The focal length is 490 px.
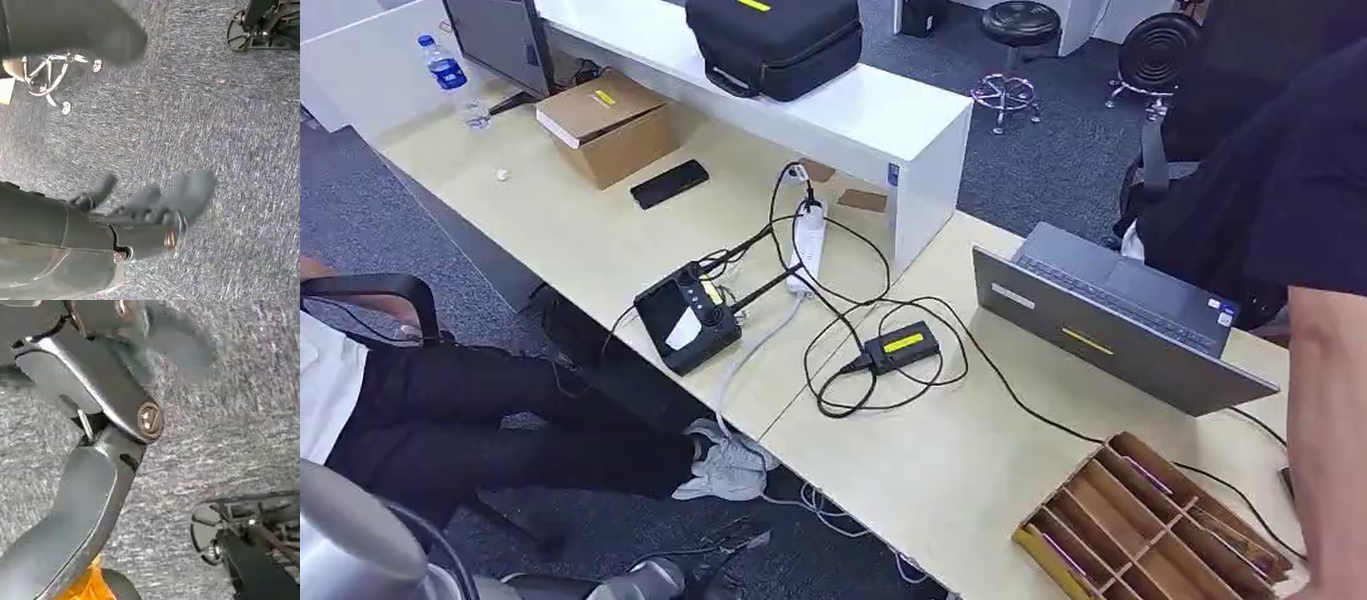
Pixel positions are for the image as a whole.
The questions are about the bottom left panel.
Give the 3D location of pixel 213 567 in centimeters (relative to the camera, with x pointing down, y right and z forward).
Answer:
(17.3, 9.3, 70.0)

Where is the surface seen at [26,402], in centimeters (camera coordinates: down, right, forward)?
(-7.7, -20.2, 78.9)

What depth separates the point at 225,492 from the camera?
2.197 feet

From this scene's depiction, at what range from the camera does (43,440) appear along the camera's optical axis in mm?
795

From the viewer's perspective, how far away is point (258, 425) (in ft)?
2.075

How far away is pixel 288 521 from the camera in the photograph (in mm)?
623

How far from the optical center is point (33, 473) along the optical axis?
817mm

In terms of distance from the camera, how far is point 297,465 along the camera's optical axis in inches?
24.47

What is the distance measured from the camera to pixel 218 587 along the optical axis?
2.315 ft

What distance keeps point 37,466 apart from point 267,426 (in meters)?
0.390

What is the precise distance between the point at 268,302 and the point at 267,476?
217mm

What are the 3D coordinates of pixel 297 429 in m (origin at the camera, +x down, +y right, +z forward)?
(-0.025, 0.184, 0.613)

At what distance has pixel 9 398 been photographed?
801 mm

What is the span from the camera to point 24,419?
80.1cm
